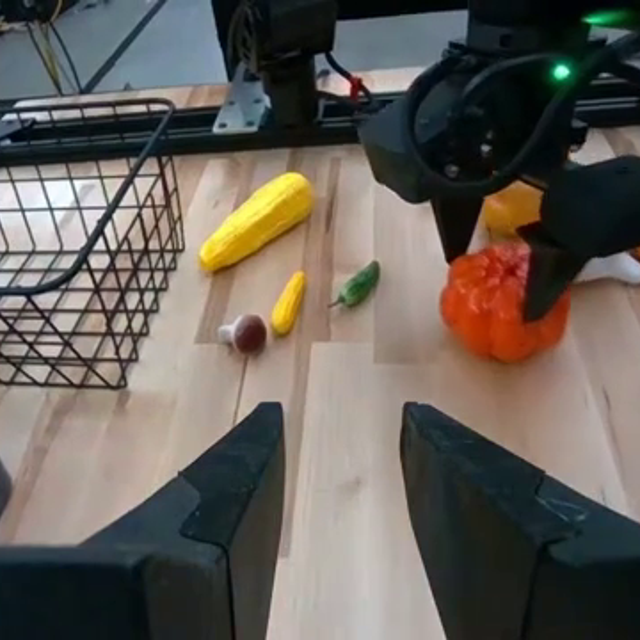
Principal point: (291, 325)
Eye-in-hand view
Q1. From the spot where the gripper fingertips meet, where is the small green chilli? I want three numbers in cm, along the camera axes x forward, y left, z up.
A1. 31.7, -3.7, 4.3

